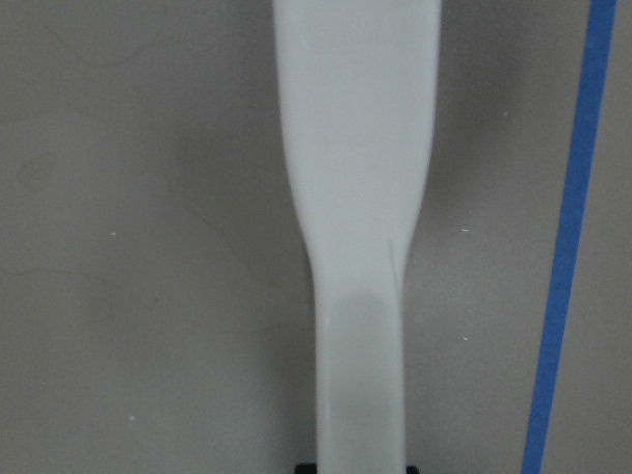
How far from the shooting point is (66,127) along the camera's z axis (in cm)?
20.7

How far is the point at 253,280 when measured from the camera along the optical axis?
0.225 meters

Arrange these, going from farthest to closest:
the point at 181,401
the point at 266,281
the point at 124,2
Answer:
the point at 181,401
the point at 266,281
the point at 124,2

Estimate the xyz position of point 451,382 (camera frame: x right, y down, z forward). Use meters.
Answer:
(0.067, 0.071, 0.237)

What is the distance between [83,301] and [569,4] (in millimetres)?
247

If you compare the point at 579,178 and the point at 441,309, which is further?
the point at 441,309

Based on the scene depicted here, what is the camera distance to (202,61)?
196 millimetres

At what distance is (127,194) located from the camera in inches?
8.47

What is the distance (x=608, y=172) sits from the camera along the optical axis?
0.663ft

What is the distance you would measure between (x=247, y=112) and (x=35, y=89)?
0.298 feet

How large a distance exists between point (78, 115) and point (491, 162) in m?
0.177

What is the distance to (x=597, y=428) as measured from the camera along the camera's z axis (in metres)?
0.242

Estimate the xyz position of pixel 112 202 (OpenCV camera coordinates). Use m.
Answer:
(-0.092, -0.016, 0.216)

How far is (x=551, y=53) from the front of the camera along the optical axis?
0.188m

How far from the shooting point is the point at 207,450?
0.257 m

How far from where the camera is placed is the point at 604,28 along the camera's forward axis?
185mm

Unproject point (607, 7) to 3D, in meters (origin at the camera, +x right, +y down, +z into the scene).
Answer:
(0.112, -0.088, 0.182)

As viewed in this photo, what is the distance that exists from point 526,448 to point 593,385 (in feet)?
0.155

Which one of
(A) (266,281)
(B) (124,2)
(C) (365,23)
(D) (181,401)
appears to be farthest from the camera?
(D) (181,401)

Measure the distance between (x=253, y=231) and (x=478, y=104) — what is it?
0.110m

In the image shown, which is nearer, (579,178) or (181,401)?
(579,178)

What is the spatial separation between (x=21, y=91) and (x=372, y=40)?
17.2cm
